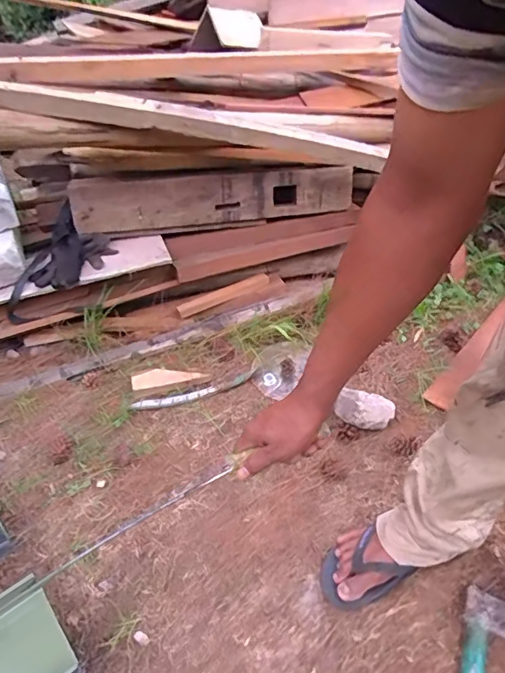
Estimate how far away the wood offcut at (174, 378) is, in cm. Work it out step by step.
Edges: (131, 385), (209, 374)
Actual span ≈ 18.7 cm
Span in the image = √((209 − 131)² + (385 − 374)²) = 79 px
Focal length ≈ 490 px
Depth = focal length × actual span ÷ span in the image = 490 × 18.7 ÷ 79 = 116.0 cm
